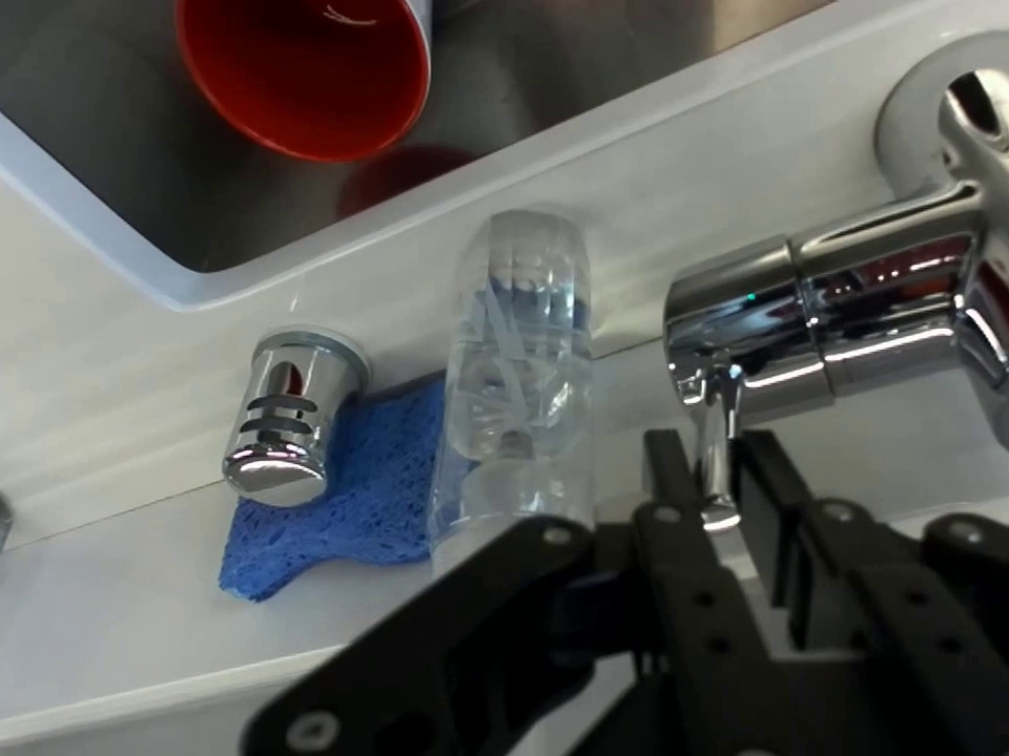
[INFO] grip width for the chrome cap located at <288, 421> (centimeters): 4
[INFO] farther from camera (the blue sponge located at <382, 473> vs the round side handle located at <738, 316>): blue sponge
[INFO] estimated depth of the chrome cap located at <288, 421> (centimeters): 27
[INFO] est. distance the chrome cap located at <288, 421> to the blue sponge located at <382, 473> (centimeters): 4
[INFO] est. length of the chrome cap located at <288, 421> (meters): 0.07
